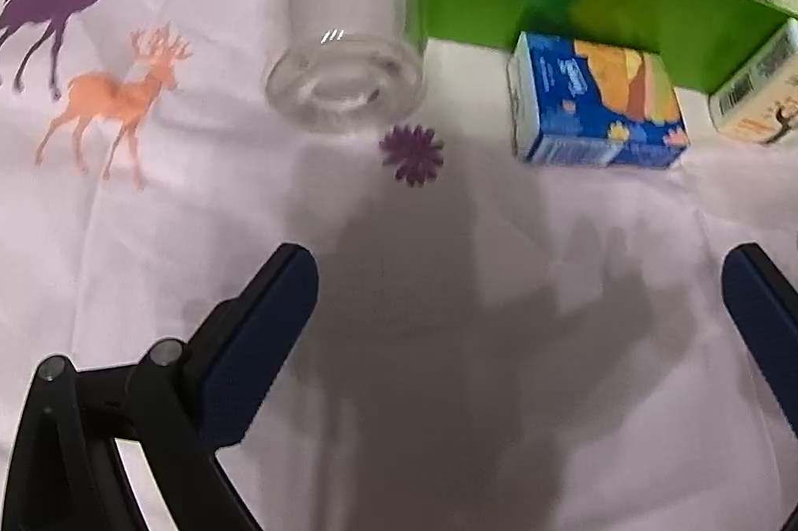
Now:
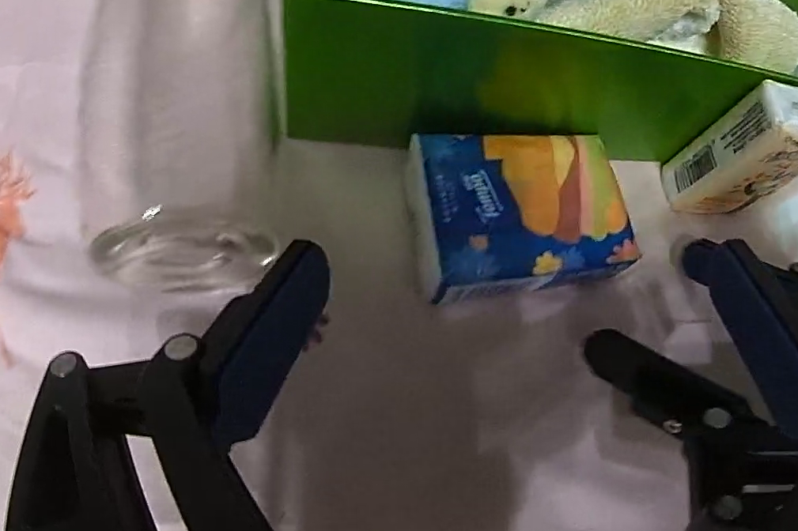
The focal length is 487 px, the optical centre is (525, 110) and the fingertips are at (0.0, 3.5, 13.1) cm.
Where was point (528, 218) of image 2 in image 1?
[606, 97]
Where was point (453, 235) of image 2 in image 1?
[550, 98]
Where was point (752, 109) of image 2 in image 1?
[779, 41]
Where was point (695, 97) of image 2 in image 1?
[735, 36]
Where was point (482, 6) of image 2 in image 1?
out of view
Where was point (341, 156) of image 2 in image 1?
[461, 51]
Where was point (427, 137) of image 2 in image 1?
[532, 35]
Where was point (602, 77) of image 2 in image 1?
[664, 4]
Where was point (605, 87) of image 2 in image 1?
[666, 13]
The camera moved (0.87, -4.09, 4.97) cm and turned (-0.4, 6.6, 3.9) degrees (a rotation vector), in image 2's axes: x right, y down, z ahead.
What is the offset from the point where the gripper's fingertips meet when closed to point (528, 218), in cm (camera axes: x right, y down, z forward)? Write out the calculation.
Same point in image 1: (606, 97)
Lens distortion: small
Without the rotation = (606, 97) rotated by (0.4, -6.6, -3.9) degrees = (548, 90)
Parallax in y = 90 - 218 = -128 px
Pixels from centre = 90 - 110 = -20 px
Depth = (focal length * move down - pixels from centre * move ahead) / parallax = (487 * (-4.09) - (-20) * 4.97) / (-128) = (-1991.83 - (-99.4)) / (-128) = -1892.43 / (-128) = 14.8 cm
Right of the camera = (x - centre x) * depth / focal length = (528 - 525) * 14.8 / 487 = 0.1 cm
Down from the camera = (y - centre y) * depth / focal length = (218 - 110) * 14.8 / 487 = 3.3 cm
Offset = (right, down, depth) - fingertips = (0.1, 3.3, 14.8) - (0.0, 3.5, 13.1) = (0.1, -0.2, 1.7) cm
Is that point where the fingertips would close? no
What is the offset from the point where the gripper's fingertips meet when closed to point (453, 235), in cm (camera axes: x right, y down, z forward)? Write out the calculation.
Same point in image 1: (550, 98)
Lens distortion: small
Without the rotation = (550, 98) rotated by (0.4, -6.6, -3.9) degrees = (493, 95)
Parallax in y = 95 - 235 = -140 px
Pixels from centre = 95 - 110 = -15 px
Depth = (focal length * move down - pixels from centre * move ahead) / parallax = (487 * (-4.09) - (-15) * 4.97) / (-140) = (-1991.83 - (-74.55)) / (-140) = -1917.28 / (-140) = 13.7 cm
Right of the camera = (x - centre x) * depth / focal length = (453 - 525) * 13.7 / 487 = -2.0 cm
Down from the camera = (y - centre y) * depth / focal length = (235 - 110) * 13.7 / 487 = 3.5 cm
Offset = (right, down, depth) - fingertips = (-2.0, 3.5, 13.7) - (0.0, 3.5, 13.1) = (-2.0, 0.0, 0.6) cm
Is that point where the fingertips would close? maybe
